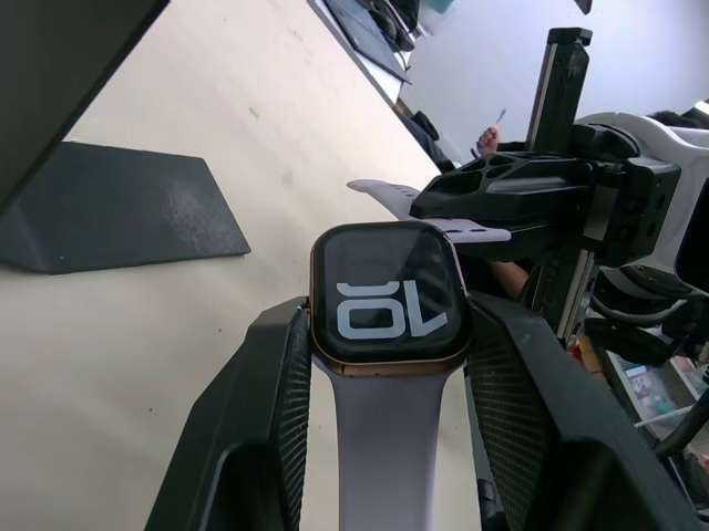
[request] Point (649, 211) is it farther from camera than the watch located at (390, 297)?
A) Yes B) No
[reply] A) Yes
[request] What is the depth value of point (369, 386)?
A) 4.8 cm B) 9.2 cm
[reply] B) 9.2 cm
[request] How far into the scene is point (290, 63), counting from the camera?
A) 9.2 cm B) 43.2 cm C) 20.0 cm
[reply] B) 43.2 cm
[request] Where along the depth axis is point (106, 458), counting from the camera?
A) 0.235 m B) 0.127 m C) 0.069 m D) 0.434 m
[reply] B) 0.127 m
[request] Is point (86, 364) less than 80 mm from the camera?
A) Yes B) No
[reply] B) No
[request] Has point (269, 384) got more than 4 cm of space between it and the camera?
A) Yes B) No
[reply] A) Yes
